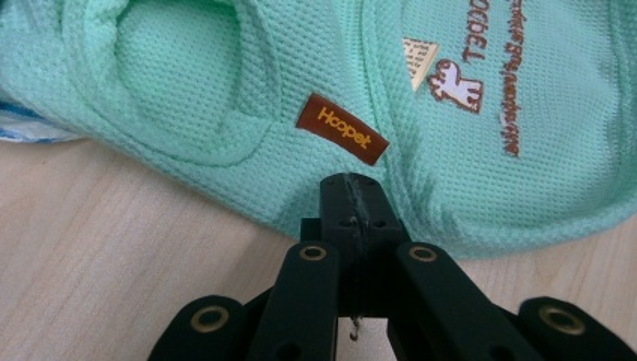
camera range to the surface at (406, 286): 64 mm.
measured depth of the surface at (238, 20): 122 mm.
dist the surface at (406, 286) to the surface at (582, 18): 177 mm.
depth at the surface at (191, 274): 103 mm.
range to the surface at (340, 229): 75 mm.
